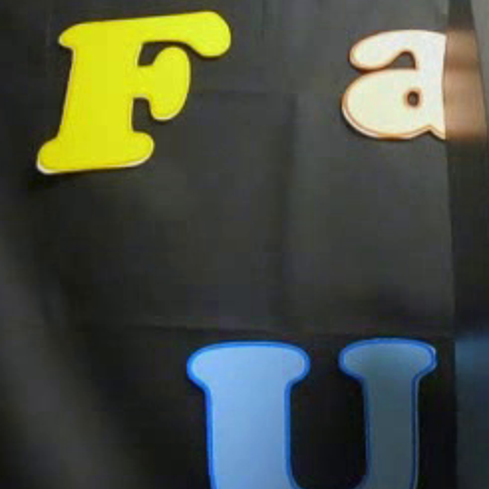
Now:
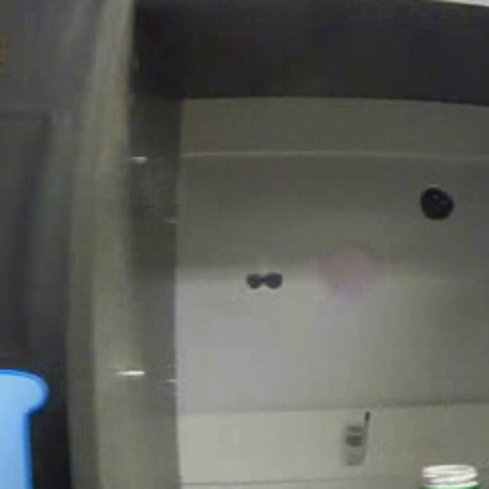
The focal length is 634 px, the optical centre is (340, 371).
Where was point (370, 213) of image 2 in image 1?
out of view
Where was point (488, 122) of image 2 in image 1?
out of view
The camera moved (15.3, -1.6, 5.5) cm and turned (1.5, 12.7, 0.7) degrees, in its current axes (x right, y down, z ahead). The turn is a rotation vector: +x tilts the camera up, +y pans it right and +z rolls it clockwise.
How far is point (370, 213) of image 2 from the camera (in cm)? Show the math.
Same point in image 1: out of view, so can't triangulate
Depth by eye: about 61.9 cm
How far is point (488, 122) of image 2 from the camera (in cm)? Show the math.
Same point in image 1: out of view, so can't triangulate
Depth by eye: about 64.2 cm
